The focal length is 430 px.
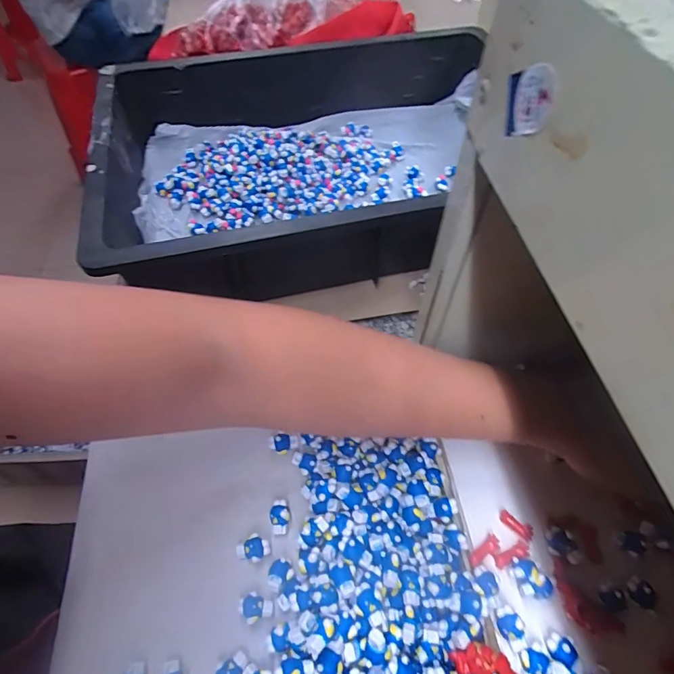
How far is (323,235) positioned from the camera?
0.334m

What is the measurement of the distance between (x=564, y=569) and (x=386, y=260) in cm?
27.0

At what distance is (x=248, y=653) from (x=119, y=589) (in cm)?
9.5

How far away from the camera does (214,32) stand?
0.605 meters

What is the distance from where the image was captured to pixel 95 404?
20.7 cm

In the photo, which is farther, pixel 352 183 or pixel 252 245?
pixel 352 183

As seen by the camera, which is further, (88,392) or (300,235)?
(300,235)

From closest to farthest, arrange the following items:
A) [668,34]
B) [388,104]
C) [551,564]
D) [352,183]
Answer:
1. [668,34]
2. [551,564]
3. [352,183]
4. [388,104]

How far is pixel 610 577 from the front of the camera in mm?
269

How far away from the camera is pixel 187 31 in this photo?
625 millimetres

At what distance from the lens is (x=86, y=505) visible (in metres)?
0.303

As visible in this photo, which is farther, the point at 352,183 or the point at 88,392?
the point at 352,183

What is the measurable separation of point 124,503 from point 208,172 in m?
0.353

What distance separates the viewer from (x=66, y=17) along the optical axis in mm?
1048

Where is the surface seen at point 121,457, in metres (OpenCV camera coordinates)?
(-0.159, 0.089, 0.317)

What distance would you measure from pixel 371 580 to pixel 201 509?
12.8 centimetres

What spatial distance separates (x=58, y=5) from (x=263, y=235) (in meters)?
1.176

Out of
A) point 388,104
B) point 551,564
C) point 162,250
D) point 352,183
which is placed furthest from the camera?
point 388,104

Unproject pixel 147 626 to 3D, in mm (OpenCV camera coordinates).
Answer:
(-118, 180, 266)

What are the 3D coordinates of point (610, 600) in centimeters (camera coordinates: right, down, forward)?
(16.1, 15.5, 25.3)

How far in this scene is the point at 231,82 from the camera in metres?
0.488

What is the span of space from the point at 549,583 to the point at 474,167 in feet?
0.794

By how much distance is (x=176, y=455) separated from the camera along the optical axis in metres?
0.321
